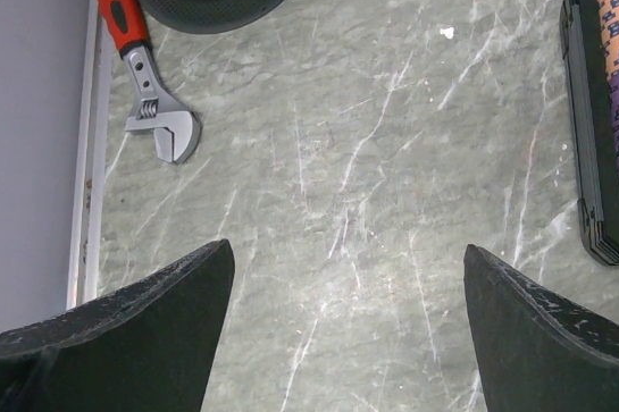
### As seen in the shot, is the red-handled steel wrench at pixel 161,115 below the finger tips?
no

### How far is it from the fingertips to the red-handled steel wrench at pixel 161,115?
34.6 centimeters

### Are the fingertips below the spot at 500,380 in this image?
no

